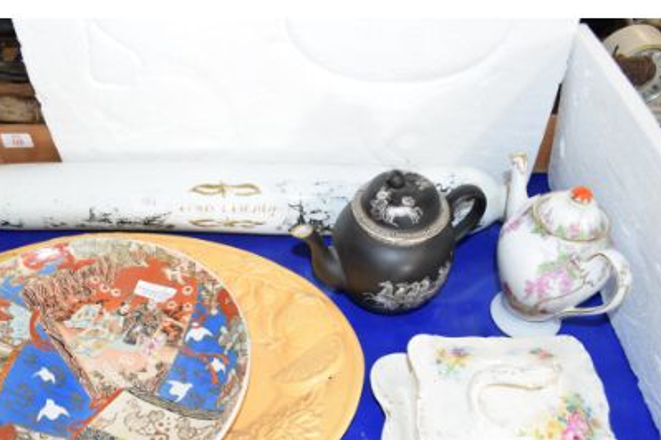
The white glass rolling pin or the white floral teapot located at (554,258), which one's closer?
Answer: the white floral teapot
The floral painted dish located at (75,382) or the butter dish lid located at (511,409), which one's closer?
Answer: the butter dish lid
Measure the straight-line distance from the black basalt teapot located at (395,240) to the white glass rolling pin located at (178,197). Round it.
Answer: about 0.27 metres
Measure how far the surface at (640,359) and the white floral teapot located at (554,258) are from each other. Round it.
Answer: about 0.15 metres
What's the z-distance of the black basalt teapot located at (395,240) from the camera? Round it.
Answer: about 0.82 metres
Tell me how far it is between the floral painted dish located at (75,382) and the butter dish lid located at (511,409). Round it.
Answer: about 0.42 metres
